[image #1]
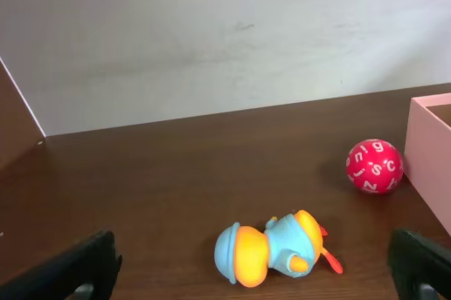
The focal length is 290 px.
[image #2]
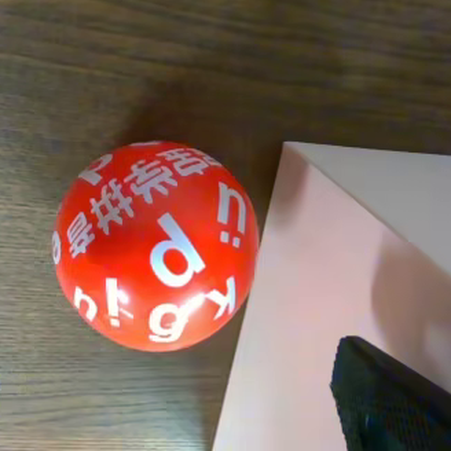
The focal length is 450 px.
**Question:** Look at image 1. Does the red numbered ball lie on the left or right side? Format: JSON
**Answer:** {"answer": "right"}

